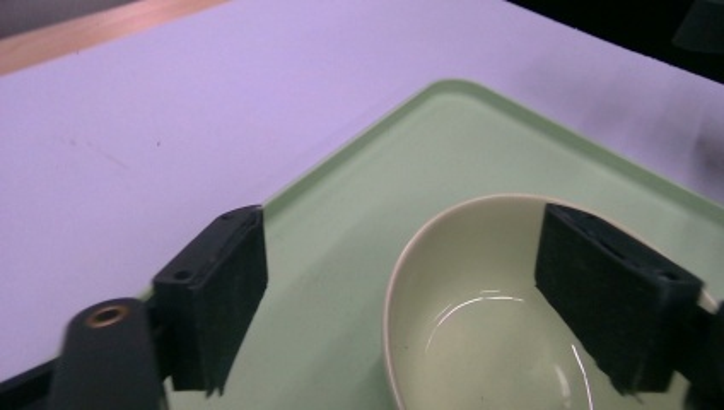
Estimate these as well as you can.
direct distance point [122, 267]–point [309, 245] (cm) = 9.4
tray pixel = [342, 248]
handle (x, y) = no handle in view
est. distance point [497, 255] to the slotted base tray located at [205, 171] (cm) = can't see any slotted base tray
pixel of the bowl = [477, 340]
